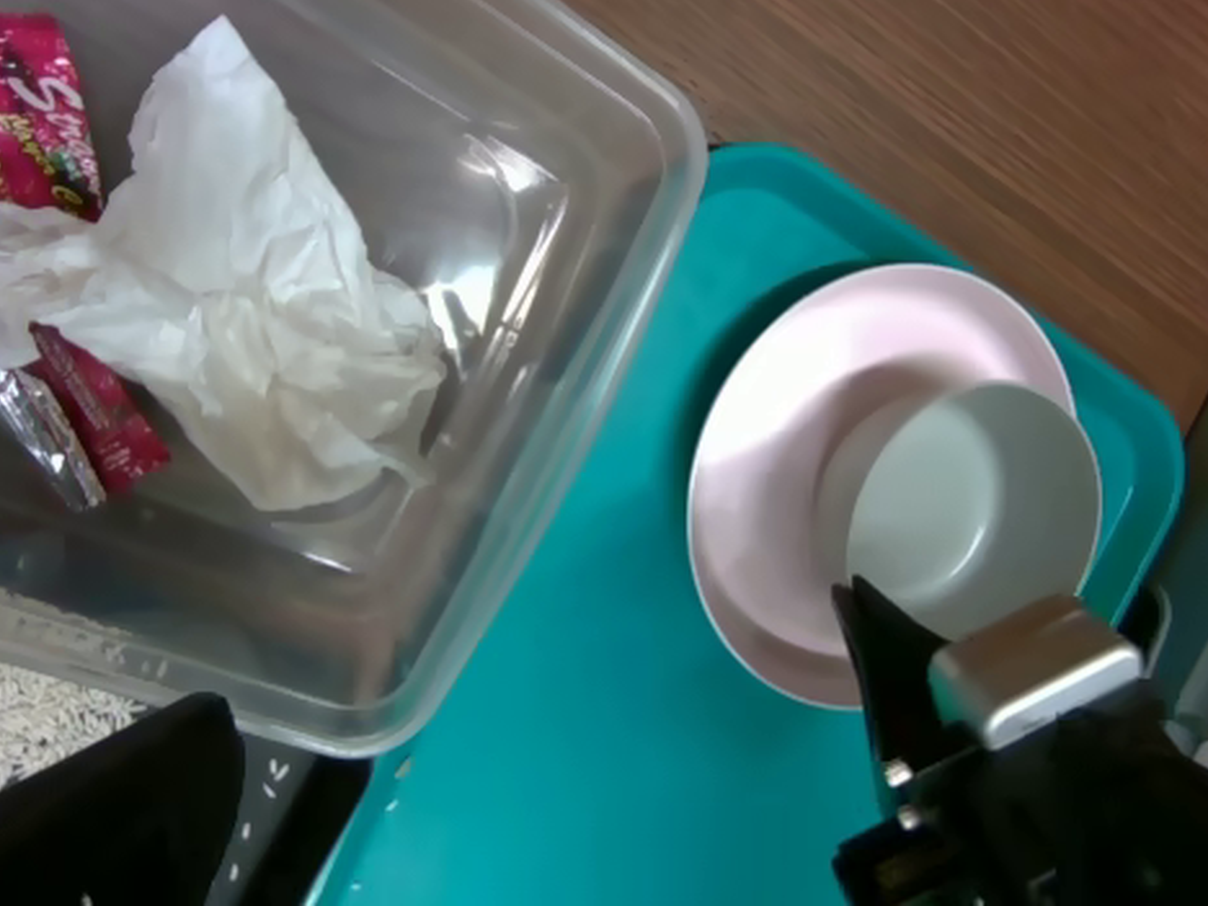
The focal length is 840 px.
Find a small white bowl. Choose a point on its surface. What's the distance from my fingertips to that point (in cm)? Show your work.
Where the fingertips would meet: at (637, 740), depth ≈ 9.5 cm
Small white bowl: at (961, 481), depth ≈ 37.0 cm
Ahead = object depth − fingertip depth = 37.0 − 9.5 = 27.5 cm
Right of the fingertips ≈ 14.0 cm
Down from the fingertips ≈ -1.7 cm
Distance = √(ahead² + right² + down²) = √(27.5² + 14.0² + (-1.7)²) = 30.9 cm
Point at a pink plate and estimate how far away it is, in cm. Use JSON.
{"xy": [909, 329], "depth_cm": 34.2}
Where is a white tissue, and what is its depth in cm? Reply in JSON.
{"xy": [220, 290], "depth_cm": 24.1}
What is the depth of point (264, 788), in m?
0.294
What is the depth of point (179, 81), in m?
0.233
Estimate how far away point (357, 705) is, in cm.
21.2
